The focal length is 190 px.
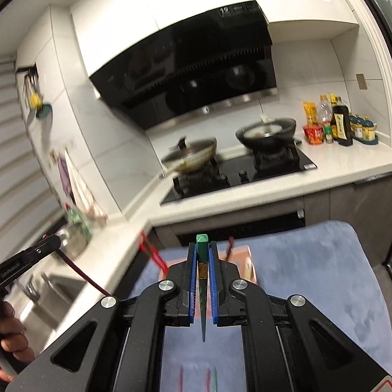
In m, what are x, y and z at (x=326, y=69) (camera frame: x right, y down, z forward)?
(0.824, -0.832, 0.771)

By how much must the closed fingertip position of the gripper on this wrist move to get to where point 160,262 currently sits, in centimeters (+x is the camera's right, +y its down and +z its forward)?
(-8.3, 10.1, 25.0)

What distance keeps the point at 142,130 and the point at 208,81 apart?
1.883 ft

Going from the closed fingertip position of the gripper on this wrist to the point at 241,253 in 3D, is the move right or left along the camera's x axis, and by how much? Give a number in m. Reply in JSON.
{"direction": "right", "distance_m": 0.084}

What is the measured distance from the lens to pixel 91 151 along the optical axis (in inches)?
30.09

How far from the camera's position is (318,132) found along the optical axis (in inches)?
33.24

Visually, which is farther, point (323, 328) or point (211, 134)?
point (211, 134)

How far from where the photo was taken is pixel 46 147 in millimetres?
802

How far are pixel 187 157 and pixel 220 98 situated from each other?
0.442m

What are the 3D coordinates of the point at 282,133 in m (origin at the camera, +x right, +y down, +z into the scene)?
(0.376, -0.276, 0.723)

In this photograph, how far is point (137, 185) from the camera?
41.69 inches

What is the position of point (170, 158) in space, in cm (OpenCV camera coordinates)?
(-13.2, -19.7, 96.4)

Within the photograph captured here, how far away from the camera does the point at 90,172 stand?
0.810 m

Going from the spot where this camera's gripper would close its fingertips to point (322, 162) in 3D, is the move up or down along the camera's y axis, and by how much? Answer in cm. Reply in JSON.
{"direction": "up", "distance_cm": 19.8}

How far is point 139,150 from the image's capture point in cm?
114.1

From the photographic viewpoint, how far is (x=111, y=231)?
0.879 metres

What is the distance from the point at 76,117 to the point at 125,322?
925 mm

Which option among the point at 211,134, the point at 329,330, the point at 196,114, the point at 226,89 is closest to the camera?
the point at 329,330

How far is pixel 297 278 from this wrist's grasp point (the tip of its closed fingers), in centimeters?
37.5

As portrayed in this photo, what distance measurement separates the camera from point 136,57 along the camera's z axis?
673 millimetres

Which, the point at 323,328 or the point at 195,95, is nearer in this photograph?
the point at 323,328

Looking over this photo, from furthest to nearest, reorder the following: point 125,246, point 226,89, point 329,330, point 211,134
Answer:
point 211,134
point 226,89
point 125,246
point 329,330

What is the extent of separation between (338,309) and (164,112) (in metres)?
1.218

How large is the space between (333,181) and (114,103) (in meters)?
1.128

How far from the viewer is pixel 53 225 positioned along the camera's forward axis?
2.938 ft

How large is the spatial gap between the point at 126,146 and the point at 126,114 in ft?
0.769

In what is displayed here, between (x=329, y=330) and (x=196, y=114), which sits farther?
(x=196, y=114)
